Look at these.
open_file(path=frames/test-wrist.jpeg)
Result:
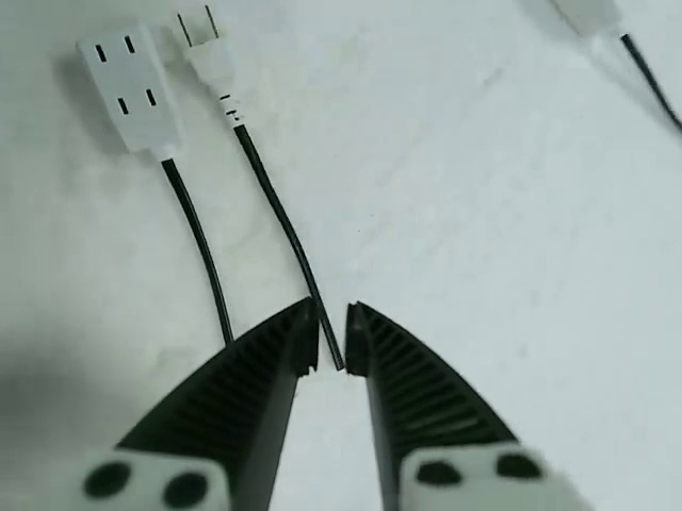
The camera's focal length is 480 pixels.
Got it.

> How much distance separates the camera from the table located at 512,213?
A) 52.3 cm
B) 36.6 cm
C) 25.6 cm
C
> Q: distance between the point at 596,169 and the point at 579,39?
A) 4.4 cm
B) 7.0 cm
B
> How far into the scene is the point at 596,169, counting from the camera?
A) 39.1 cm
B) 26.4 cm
B
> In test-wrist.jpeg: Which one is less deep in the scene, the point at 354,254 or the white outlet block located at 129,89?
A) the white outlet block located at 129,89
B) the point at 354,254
A
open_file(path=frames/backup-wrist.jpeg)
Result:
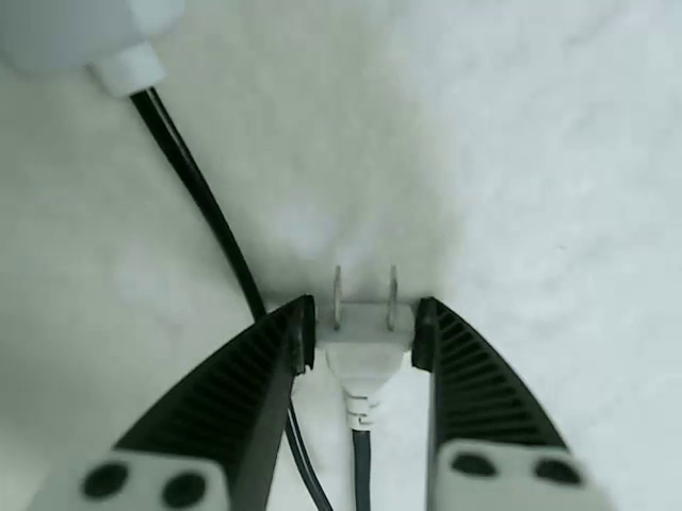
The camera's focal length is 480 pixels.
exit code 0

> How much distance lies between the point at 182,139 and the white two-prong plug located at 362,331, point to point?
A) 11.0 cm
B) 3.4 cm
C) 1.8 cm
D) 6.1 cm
D
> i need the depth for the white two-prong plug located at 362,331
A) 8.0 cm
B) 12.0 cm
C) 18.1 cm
B
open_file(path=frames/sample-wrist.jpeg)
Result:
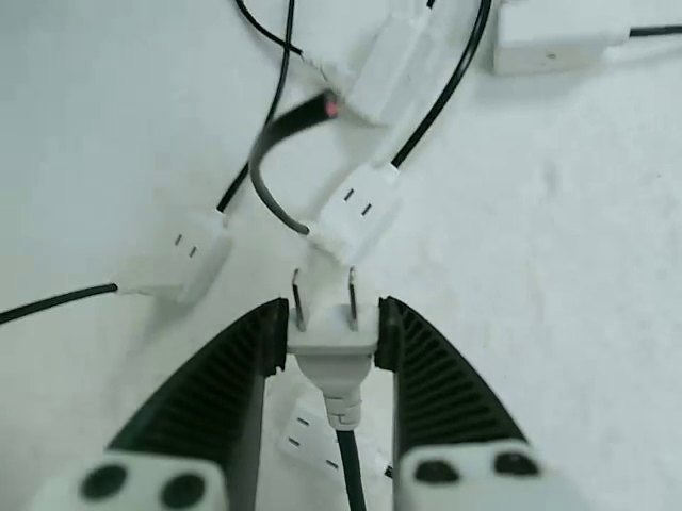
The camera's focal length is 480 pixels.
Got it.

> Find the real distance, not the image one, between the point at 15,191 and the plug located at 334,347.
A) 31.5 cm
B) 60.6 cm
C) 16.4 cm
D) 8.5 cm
A
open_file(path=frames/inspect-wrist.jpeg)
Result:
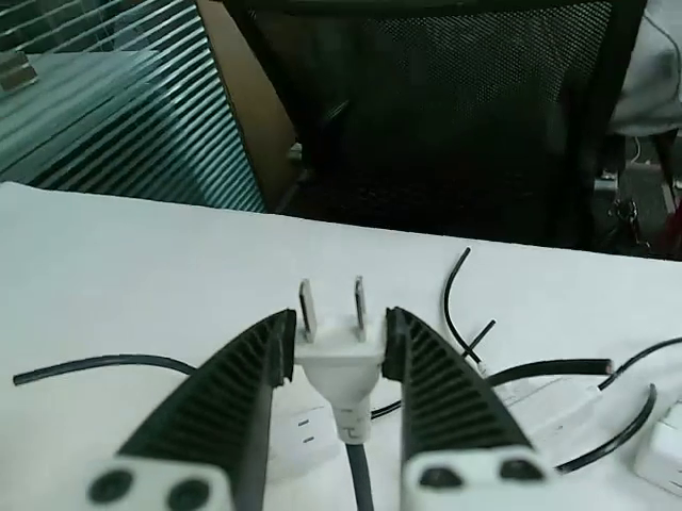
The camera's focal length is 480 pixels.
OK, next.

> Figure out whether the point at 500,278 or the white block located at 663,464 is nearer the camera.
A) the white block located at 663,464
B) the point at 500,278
A
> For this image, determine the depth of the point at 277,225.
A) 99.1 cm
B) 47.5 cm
B
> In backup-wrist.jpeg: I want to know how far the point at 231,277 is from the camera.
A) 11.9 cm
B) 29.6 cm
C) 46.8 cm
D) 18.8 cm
A
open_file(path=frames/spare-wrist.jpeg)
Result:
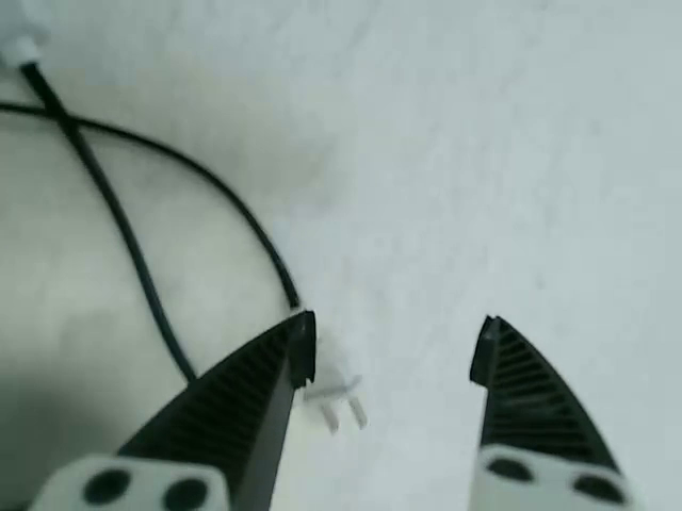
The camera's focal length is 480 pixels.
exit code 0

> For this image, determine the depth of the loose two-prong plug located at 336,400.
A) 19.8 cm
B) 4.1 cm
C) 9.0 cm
A
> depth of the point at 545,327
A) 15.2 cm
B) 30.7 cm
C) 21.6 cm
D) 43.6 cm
C
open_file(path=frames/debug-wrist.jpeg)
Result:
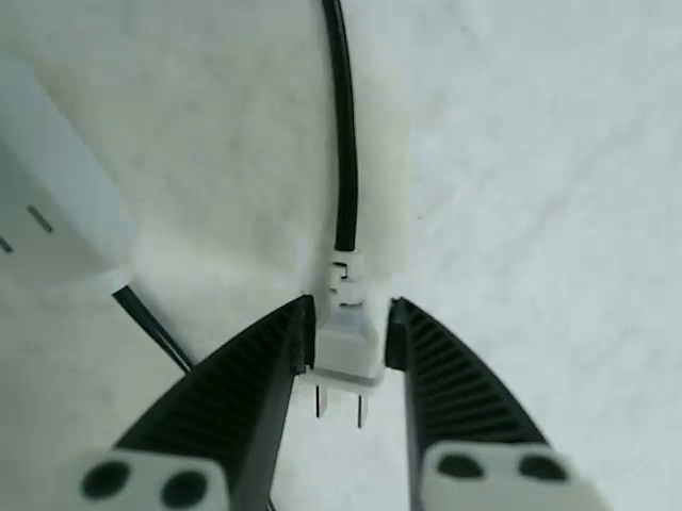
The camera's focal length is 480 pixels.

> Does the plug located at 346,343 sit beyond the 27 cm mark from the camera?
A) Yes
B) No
B
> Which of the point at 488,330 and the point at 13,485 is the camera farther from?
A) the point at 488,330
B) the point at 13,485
B
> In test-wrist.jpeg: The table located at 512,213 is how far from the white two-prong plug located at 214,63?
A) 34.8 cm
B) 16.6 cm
B
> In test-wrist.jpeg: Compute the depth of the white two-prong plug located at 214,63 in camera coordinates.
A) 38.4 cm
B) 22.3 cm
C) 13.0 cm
B
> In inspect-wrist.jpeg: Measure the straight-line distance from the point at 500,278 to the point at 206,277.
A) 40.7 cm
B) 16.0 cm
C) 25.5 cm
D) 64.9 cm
C
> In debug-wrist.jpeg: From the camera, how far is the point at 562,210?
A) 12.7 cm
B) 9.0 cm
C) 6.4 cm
A
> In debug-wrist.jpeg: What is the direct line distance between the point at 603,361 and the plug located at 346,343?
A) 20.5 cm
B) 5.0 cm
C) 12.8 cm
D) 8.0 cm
D
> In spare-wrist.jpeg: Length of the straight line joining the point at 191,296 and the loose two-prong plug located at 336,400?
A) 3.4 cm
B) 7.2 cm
B
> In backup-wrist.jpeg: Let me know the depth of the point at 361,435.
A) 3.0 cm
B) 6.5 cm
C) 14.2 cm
C
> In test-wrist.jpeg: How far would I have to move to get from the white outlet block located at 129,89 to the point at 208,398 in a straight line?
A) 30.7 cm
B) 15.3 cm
B
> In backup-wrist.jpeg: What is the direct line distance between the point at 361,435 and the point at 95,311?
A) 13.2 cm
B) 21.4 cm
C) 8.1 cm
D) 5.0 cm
C
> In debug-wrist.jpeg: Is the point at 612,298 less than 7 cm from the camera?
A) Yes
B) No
B
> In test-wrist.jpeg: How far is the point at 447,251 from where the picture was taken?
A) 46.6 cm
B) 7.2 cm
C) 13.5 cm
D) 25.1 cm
D
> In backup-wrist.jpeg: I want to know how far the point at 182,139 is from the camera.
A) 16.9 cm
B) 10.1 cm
B
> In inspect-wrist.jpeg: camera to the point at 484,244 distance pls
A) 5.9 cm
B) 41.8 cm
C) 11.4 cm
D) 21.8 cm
B
